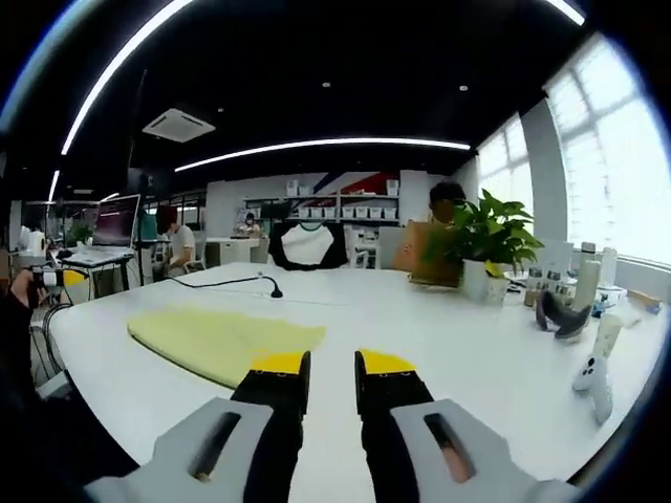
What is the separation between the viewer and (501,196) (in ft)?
8.618

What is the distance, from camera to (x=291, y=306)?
0.579 metres

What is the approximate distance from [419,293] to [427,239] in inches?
9.44

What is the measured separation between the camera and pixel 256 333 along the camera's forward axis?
0.396m

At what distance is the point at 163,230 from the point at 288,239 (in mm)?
1630

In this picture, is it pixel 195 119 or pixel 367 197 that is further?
pixel 367 197

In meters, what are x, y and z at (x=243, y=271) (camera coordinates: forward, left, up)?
(1.029, 0.441, -0.105)

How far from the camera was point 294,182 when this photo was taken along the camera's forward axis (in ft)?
17.991

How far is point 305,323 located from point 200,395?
295 mm

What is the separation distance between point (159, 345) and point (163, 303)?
0.877 ft

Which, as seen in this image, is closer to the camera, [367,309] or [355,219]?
[367,309]

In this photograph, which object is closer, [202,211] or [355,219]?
[355,219]

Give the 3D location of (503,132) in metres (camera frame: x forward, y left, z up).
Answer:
(2.251, -2.599, 1.802)

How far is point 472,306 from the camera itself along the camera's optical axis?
0.545 meters

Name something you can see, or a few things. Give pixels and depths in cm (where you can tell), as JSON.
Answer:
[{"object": "black cable", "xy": [225, 281]}, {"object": "potted plant", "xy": [488, 246], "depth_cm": 54.3}, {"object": "garment", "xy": [215, 341], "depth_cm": 34.6}]

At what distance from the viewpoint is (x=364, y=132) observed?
137.63 inches

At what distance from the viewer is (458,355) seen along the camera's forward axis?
0.309 meters

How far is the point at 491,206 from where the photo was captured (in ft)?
1.798
